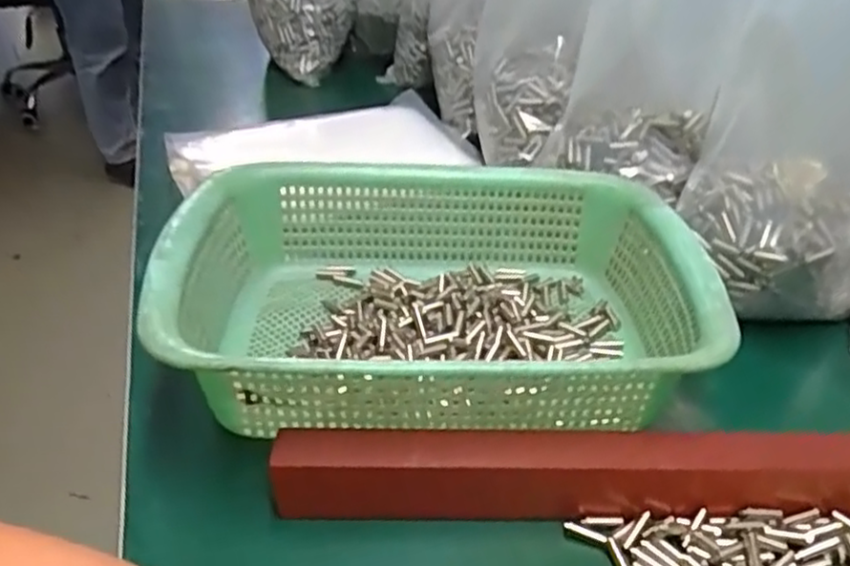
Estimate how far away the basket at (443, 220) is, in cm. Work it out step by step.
Endpoints: (136, 306), (727, 295)
Physical size ~ 35.0 cm
Size in the image = sqrt((727 - 136)**2 + (306 - 295)**2) = 591 px
Focal length ~ 720 px
Depth = focal length * physical size / size in the image = 720 * 35.0 / 591 = 42.6 cm
